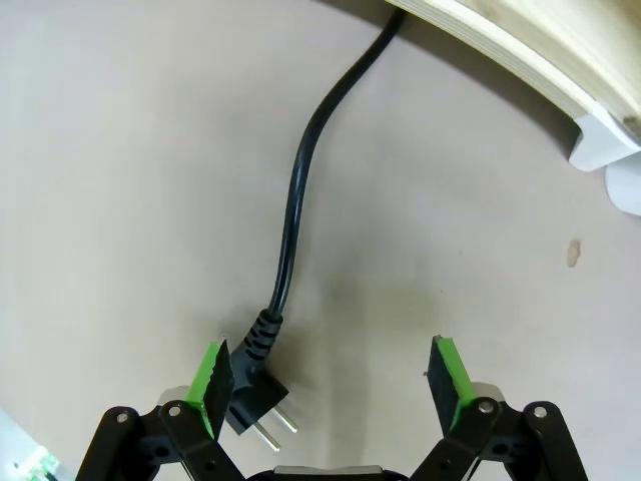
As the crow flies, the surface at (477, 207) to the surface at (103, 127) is 22cm.
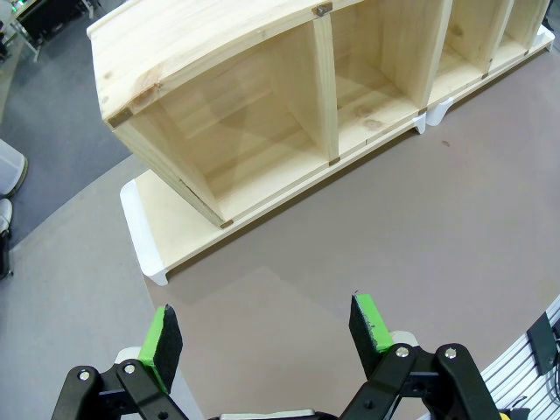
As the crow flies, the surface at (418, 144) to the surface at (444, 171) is 7cm.
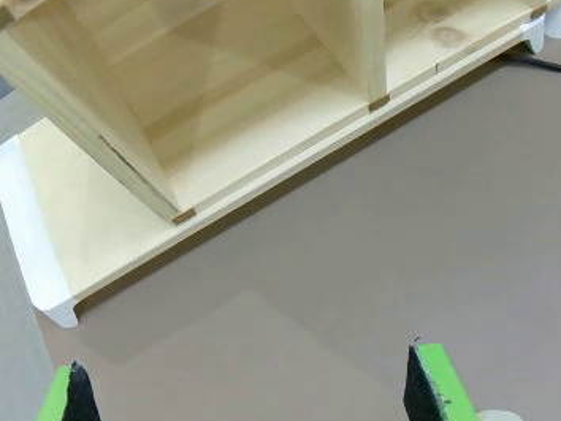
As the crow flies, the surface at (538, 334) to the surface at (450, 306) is 8cm.
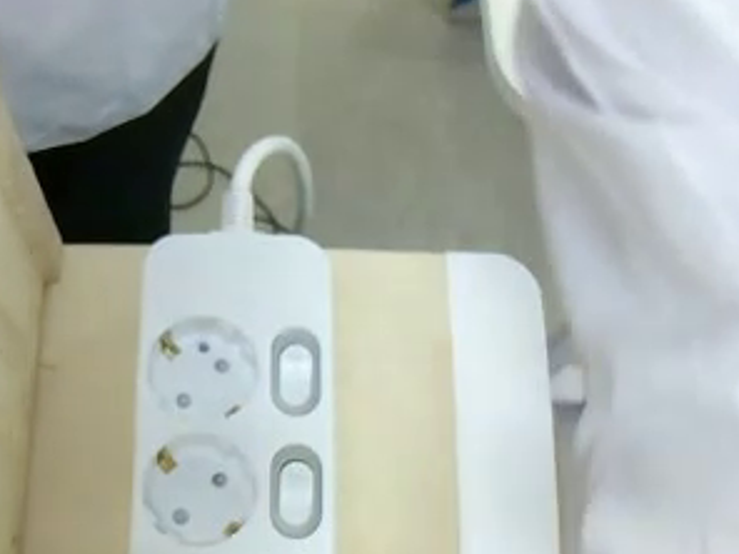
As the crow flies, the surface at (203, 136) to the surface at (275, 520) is 122cm.
